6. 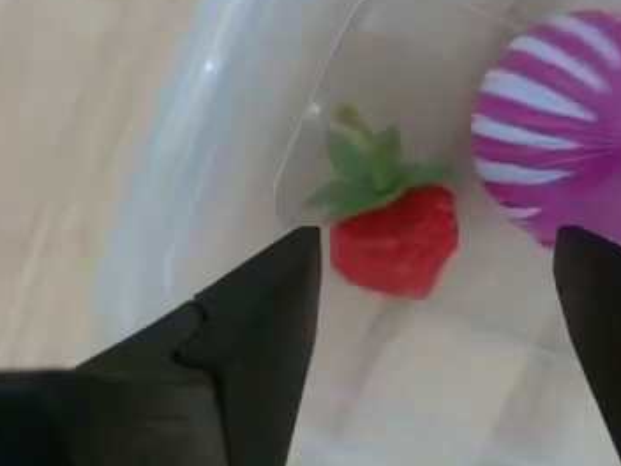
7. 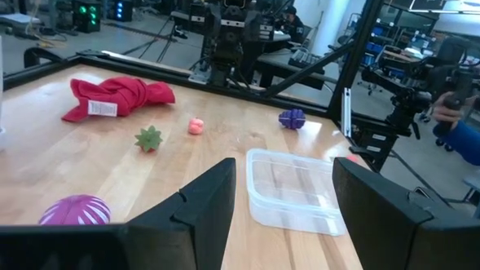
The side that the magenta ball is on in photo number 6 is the right.
